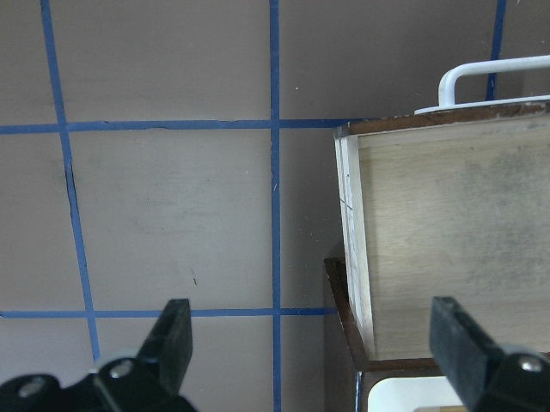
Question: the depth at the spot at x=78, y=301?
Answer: Depth: 20.0 inches.

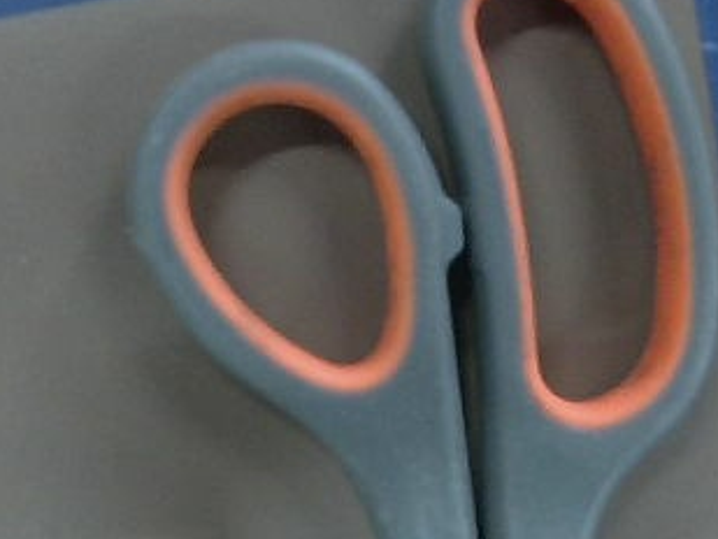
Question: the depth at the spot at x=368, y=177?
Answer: Depth: 6.0 inches.

